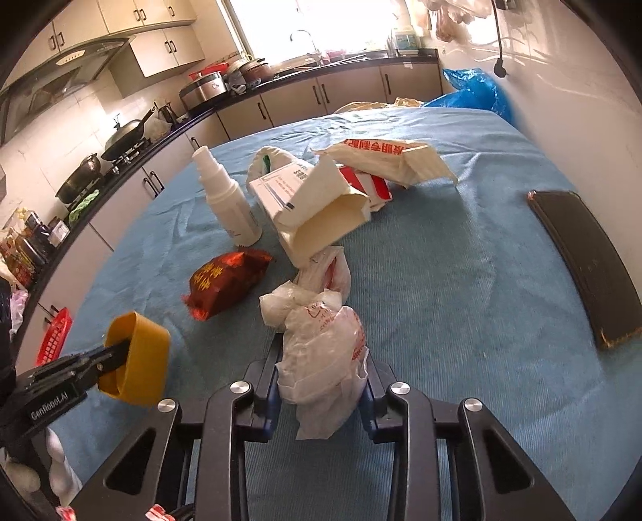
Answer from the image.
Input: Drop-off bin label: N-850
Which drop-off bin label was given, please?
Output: The drop-off bin label given is N-850.
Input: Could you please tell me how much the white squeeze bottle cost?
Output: I'm afraid I can't tell the bottle's price from the photo.
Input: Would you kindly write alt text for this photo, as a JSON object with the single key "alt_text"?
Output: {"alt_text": "A gripper reaches toward a crumpled plastic bag on a cloth-covered table in a kitchen, with a white bottle and other packaging nearby."}
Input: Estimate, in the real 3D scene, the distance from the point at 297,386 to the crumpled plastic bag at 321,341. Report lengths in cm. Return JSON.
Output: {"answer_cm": 1.9}
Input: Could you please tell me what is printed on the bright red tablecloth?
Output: The tablecloth is blue, not red.
